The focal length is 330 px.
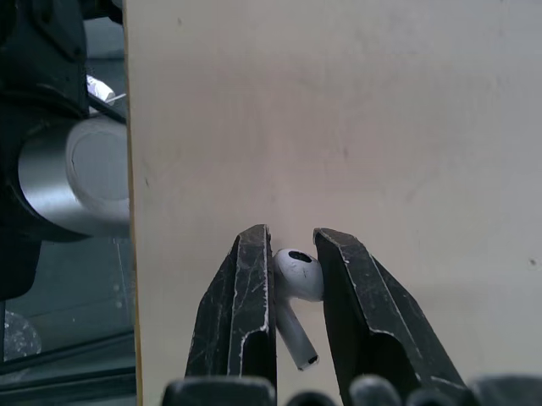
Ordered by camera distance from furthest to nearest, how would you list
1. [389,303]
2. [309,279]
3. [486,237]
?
1. [486,237]
2. [309,279]
3. [389,303]

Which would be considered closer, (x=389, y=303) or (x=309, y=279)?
(x=389, y=303)

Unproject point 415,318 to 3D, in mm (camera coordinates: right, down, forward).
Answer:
(27, 22, 63)

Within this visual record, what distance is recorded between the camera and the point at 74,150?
0.226m

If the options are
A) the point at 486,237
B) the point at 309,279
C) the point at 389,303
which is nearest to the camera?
the point at 389,303

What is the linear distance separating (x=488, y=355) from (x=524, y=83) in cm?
9.8

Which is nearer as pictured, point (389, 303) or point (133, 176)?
point (389, 303)

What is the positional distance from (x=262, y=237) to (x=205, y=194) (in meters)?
0.034

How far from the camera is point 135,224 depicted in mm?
110

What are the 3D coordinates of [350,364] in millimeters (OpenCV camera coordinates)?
(16, 32, 66)

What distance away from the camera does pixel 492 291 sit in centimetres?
10.5

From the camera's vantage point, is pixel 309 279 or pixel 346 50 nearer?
pixel 309 279

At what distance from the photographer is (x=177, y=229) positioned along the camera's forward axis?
0.110 m

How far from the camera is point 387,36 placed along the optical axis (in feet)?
0.409

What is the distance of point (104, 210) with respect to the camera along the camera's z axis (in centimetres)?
23.5

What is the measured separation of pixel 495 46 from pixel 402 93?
0.042 meters

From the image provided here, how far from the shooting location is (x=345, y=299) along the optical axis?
6.9cm

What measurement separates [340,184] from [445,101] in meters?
0.051

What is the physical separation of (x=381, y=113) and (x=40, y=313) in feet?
2.980

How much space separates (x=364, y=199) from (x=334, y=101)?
0.123 ft

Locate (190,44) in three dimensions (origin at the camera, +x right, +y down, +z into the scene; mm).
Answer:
(-31, -60, 124)

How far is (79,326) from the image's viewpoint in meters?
0.757

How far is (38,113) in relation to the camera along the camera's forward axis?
0.245m
